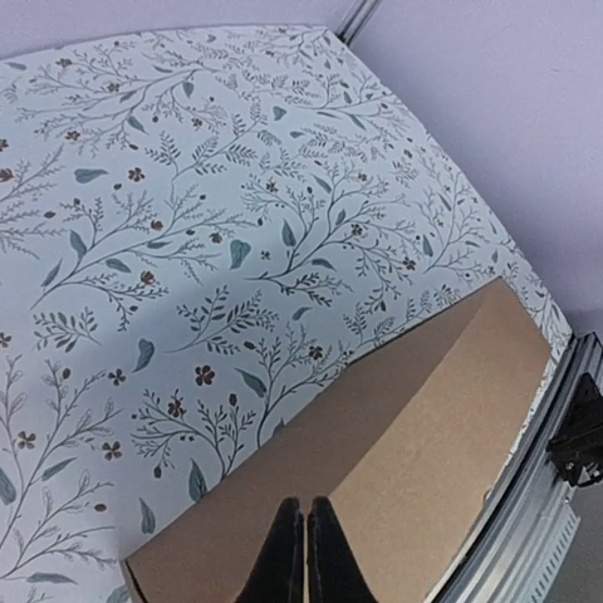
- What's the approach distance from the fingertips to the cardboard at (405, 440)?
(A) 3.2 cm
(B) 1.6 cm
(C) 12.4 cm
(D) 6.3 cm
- D
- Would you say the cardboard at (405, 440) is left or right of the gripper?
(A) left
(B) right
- B
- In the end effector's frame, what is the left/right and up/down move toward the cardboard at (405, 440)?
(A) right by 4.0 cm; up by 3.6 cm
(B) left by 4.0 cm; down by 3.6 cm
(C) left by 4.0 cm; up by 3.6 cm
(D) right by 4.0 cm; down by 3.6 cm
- D
